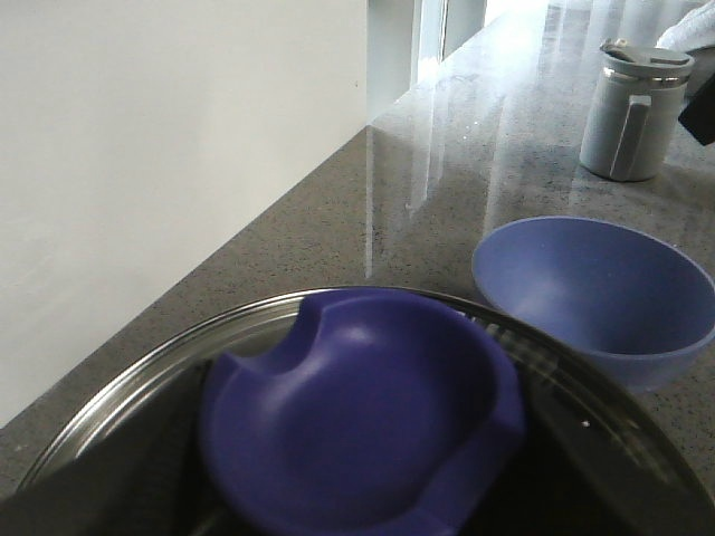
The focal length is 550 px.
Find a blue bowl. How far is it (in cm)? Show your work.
Pixel: (375, 424)
Endpoints: (201, 412), (522, 412)
Size in the image = 522 − 201 = 321 px
Physical size ≈ 5.8 cm
Distance = focal length × physical size ÷ size in the image = 550 × 5.8 ÷ 321 = 9.9 cm
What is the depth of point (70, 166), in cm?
33.6
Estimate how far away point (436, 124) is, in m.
0.751
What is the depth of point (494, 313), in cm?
19.7
